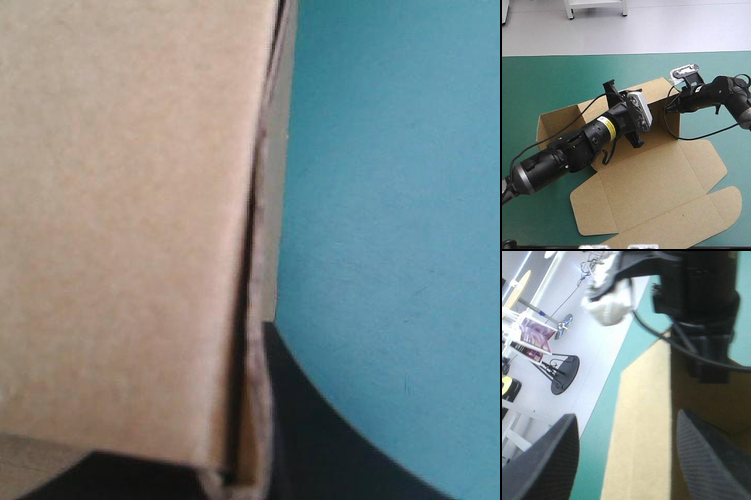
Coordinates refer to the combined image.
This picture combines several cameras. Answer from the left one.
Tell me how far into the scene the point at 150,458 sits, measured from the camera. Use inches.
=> around 2.5 inches
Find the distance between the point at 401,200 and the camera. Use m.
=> around 0.259 metres
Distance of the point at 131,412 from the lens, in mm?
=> around 71 millimetres
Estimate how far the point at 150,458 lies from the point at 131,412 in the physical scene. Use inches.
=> around 0.3 inches
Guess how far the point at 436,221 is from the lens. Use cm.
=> around 25.5 centimetres
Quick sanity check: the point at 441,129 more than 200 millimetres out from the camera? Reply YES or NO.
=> YES
